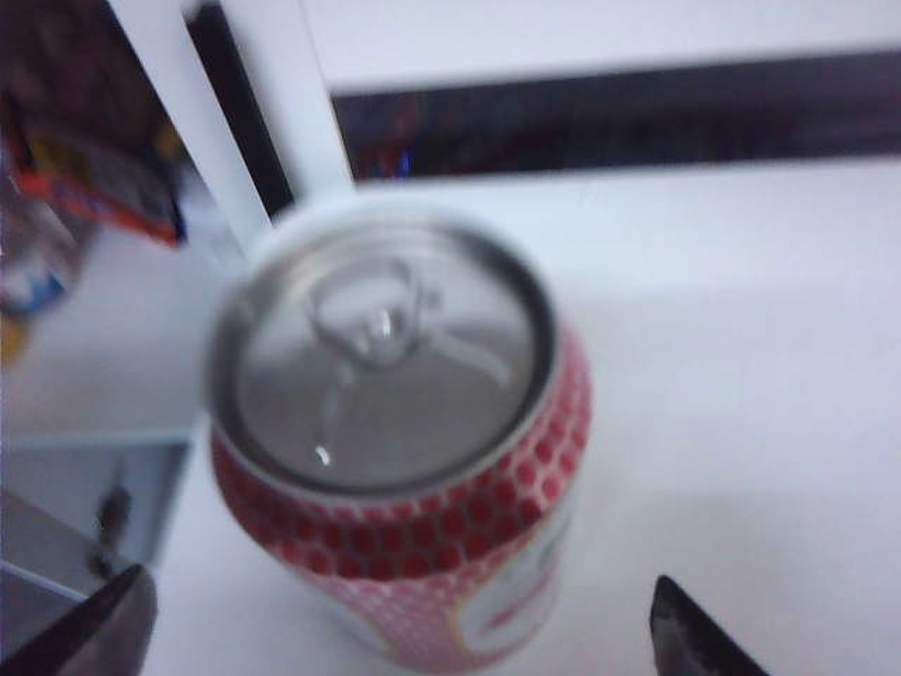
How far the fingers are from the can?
0.8 inches
